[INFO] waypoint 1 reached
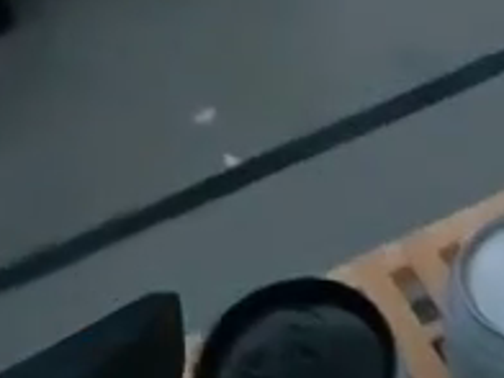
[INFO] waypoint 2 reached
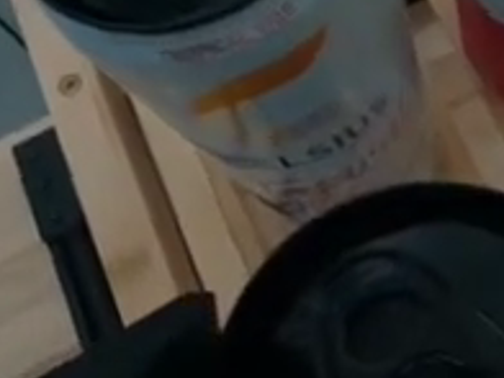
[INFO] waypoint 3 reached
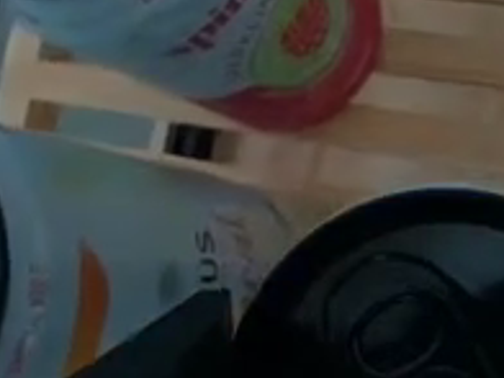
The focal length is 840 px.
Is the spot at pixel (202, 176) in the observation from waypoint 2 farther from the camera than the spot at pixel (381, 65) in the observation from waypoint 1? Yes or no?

No.

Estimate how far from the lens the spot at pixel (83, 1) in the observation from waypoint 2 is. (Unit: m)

0.13 metres.

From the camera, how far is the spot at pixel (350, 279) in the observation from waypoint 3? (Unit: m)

0.10 metres.

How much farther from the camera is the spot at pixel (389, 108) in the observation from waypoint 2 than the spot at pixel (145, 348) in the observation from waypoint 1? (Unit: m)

0.08 metres.

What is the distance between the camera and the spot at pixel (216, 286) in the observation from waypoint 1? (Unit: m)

1.63 metres.

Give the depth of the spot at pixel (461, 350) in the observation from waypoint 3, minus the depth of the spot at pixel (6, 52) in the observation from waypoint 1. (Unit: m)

-2.15 metres.

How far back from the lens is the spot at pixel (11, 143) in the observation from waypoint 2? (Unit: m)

0.50 metres.

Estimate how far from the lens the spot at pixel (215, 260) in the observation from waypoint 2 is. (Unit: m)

0.26 metres.

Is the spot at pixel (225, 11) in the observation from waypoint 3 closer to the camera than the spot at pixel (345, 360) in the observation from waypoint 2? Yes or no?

No.

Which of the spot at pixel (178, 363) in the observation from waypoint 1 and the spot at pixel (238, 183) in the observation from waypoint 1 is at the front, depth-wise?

The spot at pixel (178, 363) in the observation from waypoint 1.

